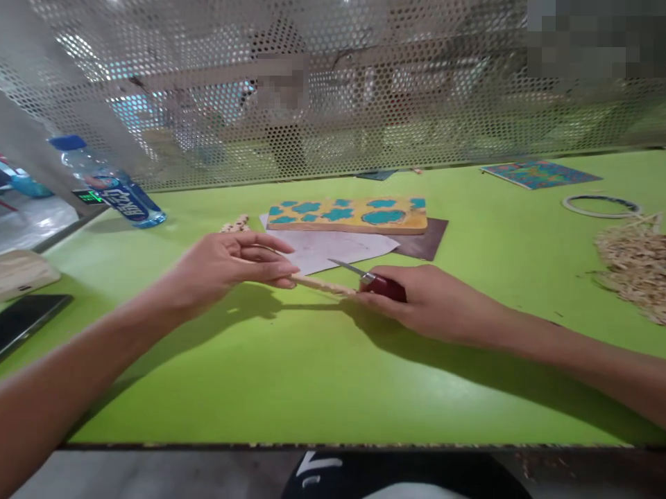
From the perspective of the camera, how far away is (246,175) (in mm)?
610

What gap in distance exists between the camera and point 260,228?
0.414 meters

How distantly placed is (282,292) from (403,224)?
0.238m

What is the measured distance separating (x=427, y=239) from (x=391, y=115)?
49.7 centimetres

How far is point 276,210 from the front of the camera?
430 millimetres

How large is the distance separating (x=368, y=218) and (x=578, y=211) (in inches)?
14.06

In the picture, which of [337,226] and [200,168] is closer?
[337,226]

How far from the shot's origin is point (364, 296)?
8.86 inches

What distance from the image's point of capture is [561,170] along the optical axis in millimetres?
557

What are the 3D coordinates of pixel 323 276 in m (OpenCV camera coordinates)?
(-0.014, 0.049, 0.302)

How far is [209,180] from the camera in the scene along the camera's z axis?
1.952 ft

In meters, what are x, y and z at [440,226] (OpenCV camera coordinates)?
(0.178, -0.051, 0.390)

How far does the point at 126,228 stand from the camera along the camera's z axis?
449mm

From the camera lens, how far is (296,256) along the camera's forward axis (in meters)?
0.330

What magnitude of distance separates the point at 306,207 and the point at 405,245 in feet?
0.687

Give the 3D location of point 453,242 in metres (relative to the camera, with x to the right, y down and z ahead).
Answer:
(0.180, -0.013, 0.352)

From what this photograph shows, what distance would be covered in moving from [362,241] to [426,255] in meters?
0.094

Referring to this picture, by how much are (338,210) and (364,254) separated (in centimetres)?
14.0

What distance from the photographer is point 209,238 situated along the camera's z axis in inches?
7.40
